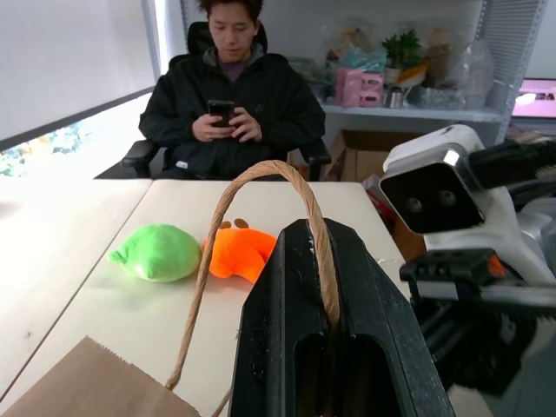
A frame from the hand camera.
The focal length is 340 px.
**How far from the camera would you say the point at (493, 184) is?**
5.6 inches

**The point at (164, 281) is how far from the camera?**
14.9 inches

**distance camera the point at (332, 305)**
2.4 inches

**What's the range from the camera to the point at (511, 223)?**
6.0 inches

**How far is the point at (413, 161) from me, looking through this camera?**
5.9 inches

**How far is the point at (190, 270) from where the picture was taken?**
15.6 inches

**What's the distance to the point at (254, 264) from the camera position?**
15.9 inches

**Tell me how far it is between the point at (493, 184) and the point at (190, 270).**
12.9 inches

